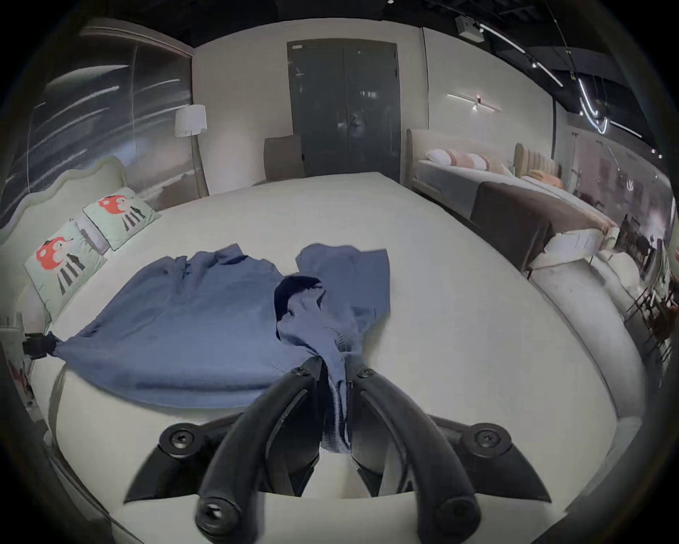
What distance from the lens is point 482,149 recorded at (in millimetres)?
2158

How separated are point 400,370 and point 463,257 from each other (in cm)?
27.5

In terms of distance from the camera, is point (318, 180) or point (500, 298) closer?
point (500, 298)

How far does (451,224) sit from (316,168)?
8.050ft

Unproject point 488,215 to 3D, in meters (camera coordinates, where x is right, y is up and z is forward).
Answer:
(1.131, 0.437, 1.210)

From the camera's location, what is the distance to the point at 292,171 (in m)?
1.664

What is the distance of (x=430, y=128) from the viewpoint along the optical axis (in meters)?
2.196

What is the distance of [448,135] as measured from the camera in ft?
6.938

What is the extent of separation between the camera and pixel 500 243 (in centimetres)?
112.4

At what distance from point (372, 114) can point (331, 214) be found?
2.517 m

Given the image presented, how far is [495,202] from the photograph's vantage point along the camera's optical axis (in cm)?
111.7

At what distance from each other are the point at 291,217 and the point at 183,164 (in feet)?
7.895

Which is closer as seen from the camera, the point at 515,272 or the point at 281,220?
the point at 515,272

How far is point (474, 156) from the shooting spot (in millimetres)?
2014

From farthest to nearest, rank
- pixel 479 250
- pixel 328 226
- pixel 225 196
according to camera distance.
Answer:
1. pixel 225 196
2. pixel 328 226
3. pixel 479 250

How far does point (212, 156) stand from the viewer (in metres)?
2.067

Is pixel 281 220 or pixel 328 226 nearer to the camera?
pixel 328 226

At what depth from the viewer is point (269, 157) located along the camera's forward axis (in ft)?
5.318

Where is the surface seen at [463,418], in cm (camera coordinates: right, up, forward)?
(11.9, -13.9, 13.4)

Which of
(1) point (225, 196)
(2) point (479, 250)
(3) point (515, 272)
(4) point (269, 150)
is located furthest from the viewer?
(4) point (269, 150)

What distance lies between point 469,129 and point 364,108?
1.710 metres

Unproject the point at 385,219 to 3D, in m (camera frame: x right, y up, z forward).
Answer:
(0.121, 0.141, 0.506)

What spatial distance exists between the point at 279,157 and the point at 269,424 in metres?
1.997
